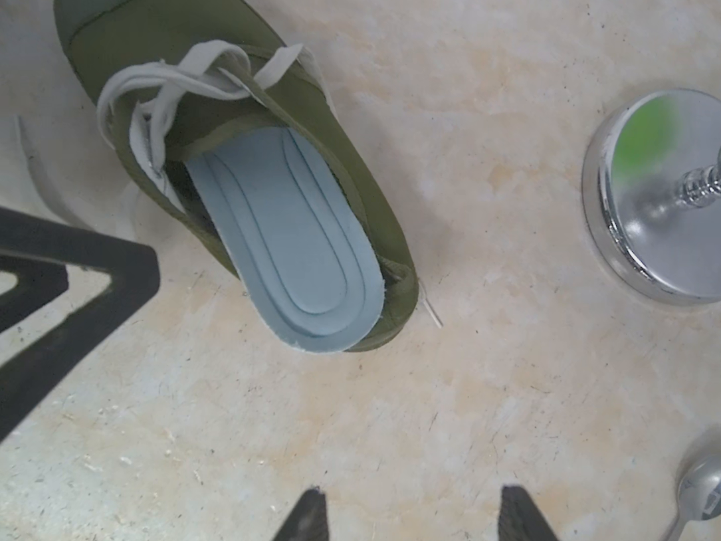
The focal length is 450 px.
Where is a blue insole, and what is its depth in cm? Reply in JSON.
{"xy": [290, 233], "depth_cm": 21.0}
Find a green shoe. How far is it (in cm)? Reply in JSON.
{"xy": [172, 18], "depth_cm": 22.6}
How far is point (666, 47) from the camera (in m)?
0.352
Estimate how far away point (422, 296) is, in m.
0.287
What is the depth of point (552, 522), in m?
0.279
